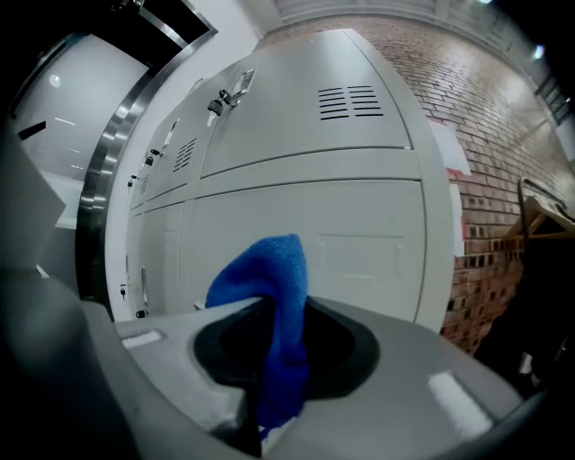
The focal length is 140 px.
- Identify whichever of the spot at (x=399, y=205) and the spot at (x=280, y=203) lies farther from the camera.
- The spot at (x=280, y=203)
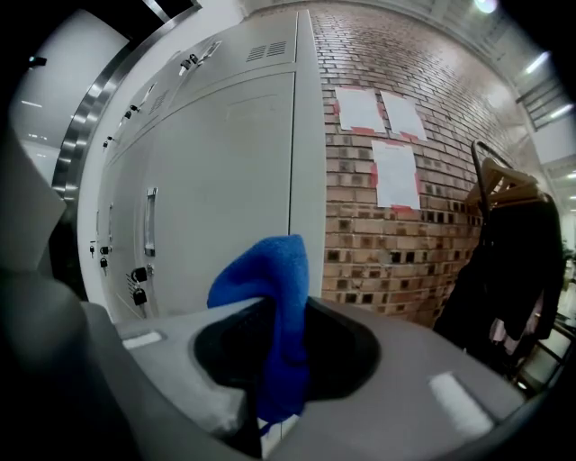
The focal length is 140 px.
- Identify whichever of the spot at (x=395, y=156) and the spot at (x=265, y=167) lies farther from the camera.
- The spot at (x=395, y=156)
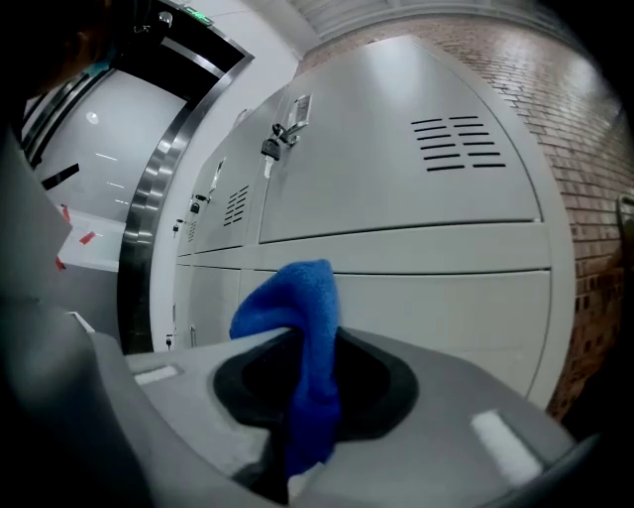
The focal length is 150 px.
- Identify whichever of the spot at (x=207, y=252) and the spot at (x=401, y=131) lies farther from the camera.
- The spot at (x=207, y=252)
